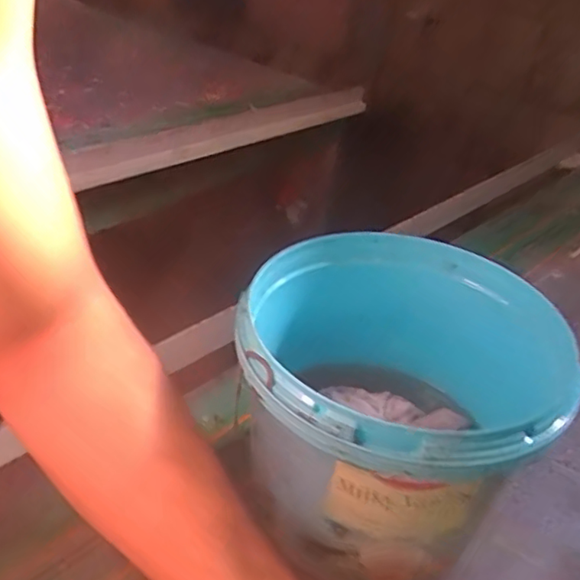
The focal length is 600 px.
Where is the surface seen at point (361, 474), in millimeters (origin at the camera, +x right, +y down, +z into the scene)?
(35, 90, 296)

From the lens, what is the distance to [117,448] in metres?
0.30

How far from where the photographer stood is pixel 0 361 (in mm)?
308

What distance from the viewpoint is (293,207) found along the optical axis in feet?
5.33

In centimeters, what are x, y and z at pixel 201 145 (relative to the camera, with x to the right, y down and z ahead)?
(-16.1, -26.0, 108.4)

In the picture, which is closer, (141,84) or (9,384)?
(9,384)

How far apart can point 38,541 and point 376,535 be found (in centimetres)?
22.0

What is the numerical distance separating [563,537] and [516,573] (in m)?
0.05

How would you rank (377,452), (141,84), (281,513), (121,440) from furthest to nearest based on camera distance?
1. (141,84)
2. (281,513)
3. (121,440)
4. (377,452)

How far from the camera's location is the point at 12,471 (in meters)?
0.42

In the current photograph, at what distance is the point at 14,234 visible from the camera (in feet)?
0.89

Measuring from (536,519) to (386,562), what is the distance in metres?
0.14

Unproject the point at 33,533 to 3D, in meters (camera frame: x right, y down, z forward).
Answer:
(-0.170, 0.161, 0.386)

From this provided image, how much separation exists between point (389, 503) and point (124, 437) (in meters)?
0.14

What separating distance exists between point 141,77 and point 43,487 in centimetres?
147.9

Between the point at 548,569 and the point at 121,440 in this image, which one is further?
the point at 548,569

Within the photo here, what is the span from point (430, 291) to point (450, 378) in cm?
6.9

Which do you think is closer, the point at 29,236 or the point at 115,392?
the point at 29,236

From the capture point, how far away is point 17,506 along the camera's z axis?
403 millimetres

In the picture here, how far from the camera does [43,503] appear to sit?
406 millimetres

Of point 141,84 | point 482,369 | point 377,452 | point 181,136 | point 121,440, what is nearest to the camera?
point 377,452

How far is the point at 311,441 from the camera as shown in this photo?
0.939ft

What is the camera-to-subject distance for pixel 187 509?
0.935 ft
